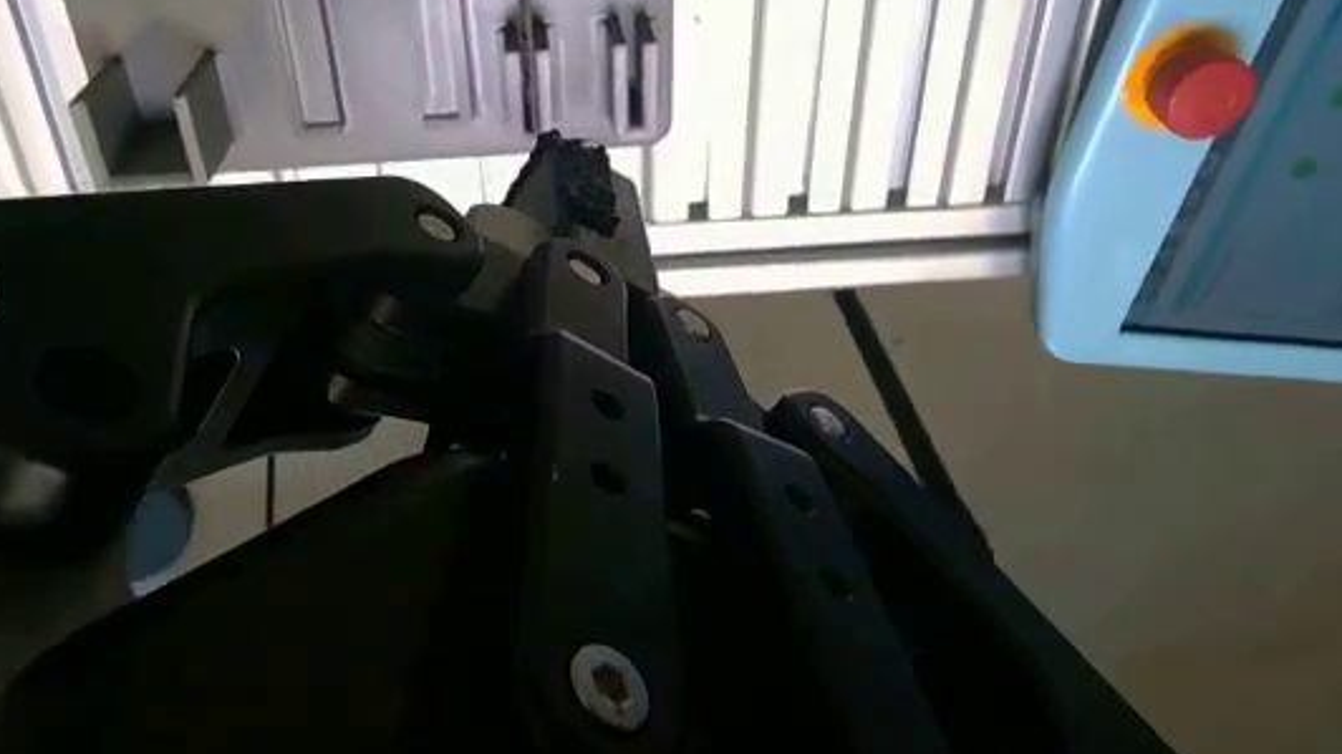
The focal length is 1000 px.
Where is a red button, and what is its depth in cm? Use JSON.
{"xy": [1201, 89], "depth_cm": 31.9}
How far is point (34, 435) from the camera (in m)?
0.064
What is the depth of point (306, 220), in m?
0.099
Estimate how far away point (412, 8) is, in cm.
33.8
